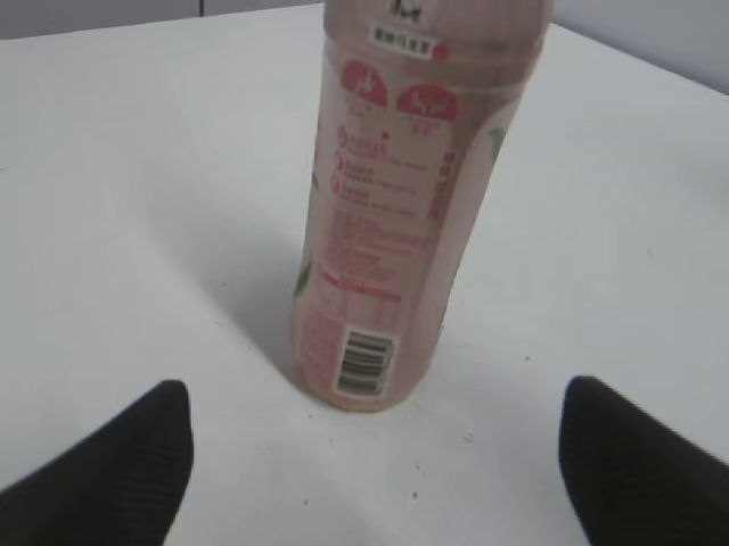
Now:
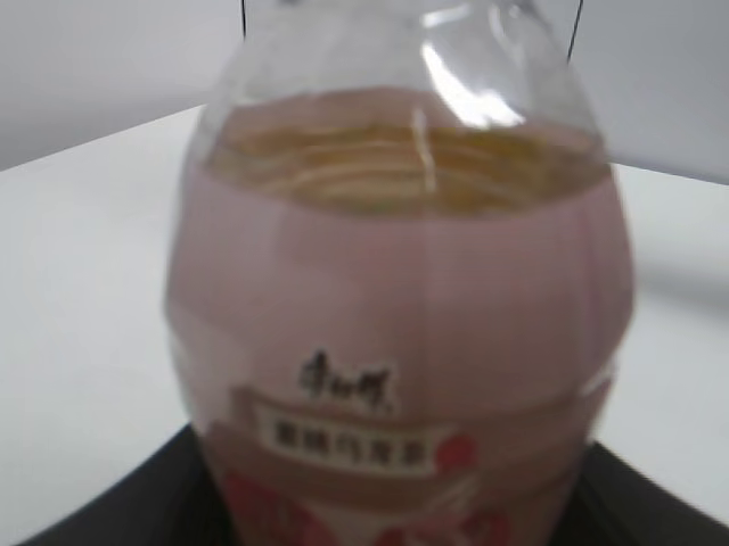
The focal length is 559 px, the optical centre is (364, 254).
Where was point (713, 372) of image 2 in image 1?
out of view
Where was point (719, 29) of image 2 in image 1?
out of view
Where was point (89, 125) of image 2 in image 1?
out of view
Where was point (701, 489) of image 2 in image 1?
out of view
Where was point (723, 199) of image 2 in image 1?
out of view
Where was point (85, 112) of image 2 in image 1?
out of view
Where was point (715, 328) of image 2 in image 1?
out of view
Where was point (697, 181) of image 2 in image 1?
out of view
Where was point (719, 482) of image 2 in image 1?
out of view
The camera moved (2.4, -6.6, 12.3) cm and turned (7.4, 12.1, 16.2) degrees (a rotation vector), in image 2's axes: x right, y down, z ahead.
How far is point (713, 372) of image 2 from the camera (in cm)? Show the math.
Match in image 1: out of view, so can't triangulate
Depth ≈ 29.9 cm
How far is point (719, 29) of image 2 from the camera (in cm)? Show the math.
Match in image 1: out of view, so can't triangulate
Depth ≈ 47.3 cm
